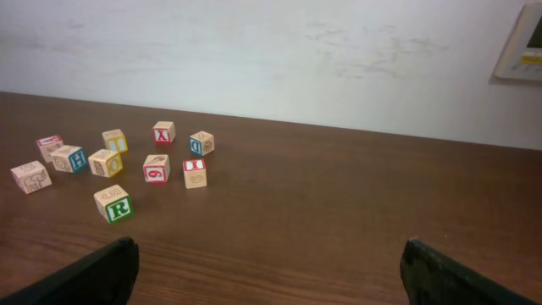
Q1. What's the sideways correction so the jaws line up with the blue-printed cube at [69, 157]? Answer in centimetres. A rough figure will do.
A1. 30 cm to the left.

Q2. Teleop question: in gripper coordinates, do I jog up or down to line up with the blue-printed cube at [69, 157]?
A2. Down.

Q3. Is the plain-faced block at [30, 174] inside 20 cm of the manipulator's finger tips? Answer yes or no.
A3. No.

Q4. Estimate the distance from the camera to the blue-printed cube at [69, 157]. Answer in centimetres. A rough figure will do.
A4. 41 cm.

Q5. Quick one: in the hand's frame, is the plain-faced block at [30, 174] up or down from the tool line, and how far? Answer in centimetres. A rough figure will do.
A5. 11 cm down.

